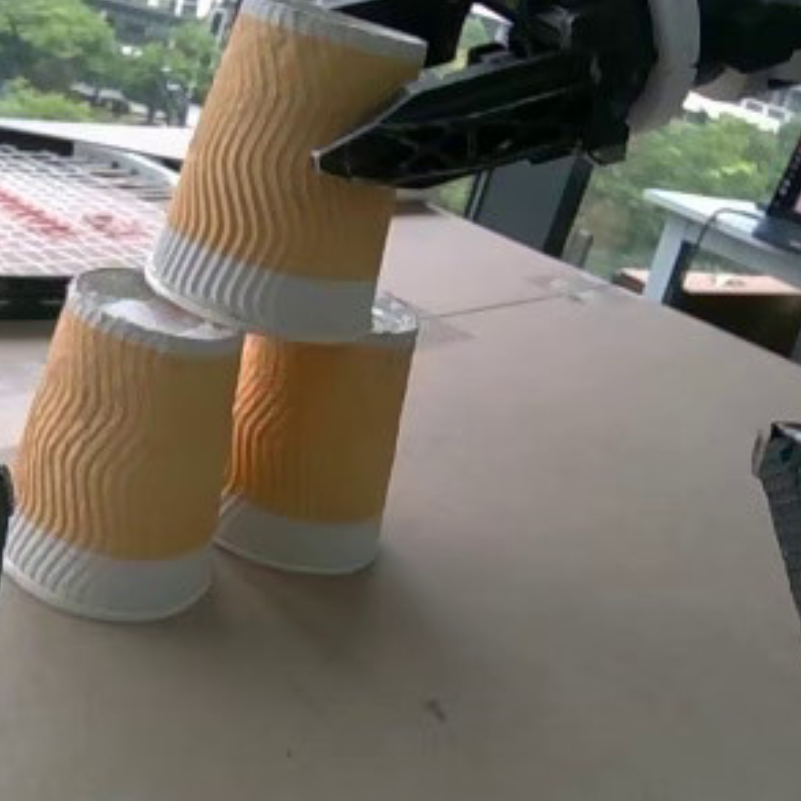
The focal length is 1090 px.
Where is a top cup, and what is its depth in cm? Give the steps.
Location: (272, 244)
Opposite edges: (252, 328), (326, 12)
Apparent size = sqrt((326 - 252)^2 + (328 - 12)^2) = 325 px
Actual size: about 8.3 cm
Distance from the camera = focal length * actual size / apparent size = 1090 * 8.3 / 325 = 27.8 cm
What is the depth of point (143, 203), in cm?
63.2
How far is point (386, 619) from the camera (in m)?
0.341
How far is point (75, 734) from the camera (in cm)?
25.8
